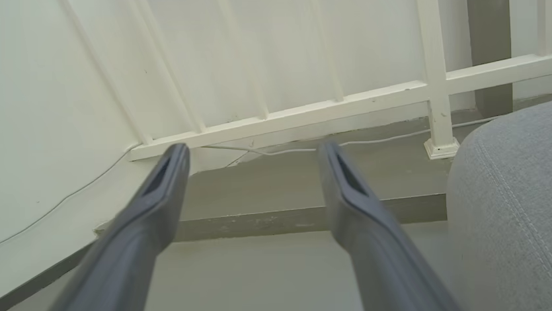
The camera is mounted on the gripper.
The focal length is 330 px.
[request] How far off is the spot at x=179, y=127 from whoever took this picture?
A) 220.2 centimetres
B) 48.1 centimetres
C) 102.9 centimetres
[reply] C)
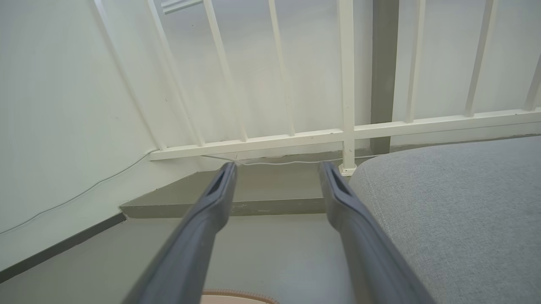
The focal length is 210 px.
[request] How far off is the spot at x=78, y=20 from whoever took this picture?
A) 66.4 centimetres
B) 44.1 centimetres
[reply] A)
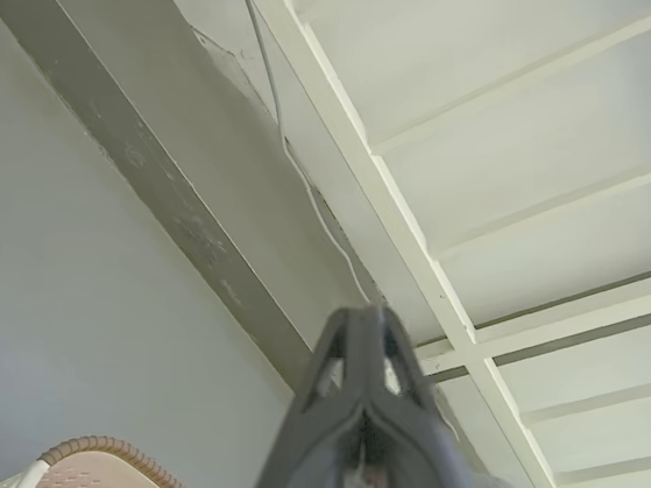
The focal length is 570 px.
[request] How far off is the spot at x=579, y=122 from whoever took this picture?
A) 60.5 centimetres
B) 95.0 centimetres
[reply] B)
